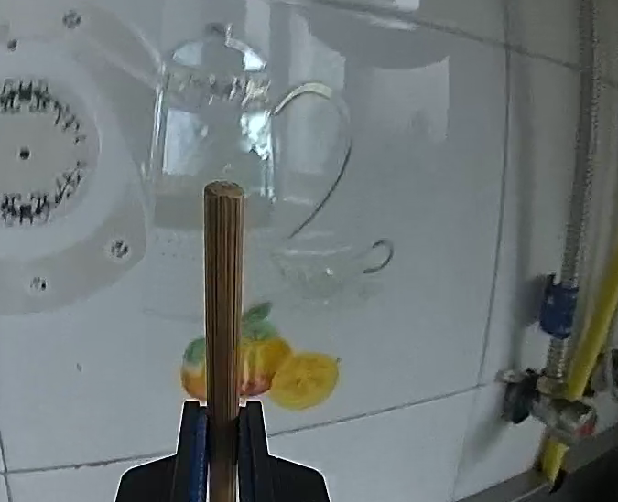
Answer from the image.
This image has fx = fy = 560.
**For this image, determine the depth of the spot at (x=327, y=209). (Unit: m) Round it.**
0.32 m.

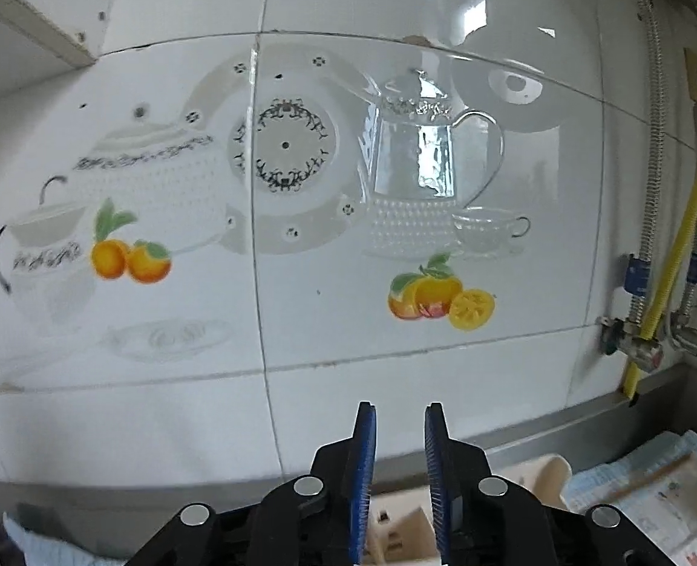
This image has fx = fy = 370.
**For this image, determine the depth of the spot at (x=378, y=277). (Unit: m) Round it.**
0.28 m.

